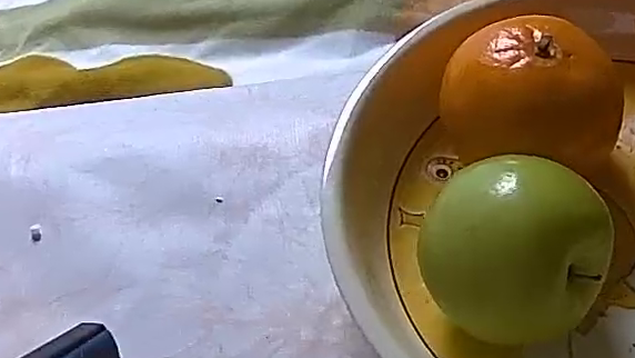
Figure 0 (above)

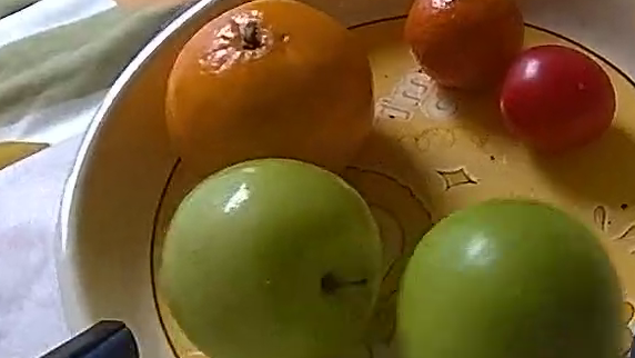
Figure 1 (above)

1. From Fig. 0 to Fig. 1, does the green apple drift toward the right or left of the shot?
left
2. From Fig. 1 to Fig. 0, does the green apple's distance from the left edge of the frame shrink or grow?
grow
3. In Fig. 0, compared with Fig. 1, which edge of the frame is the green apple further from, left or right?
left
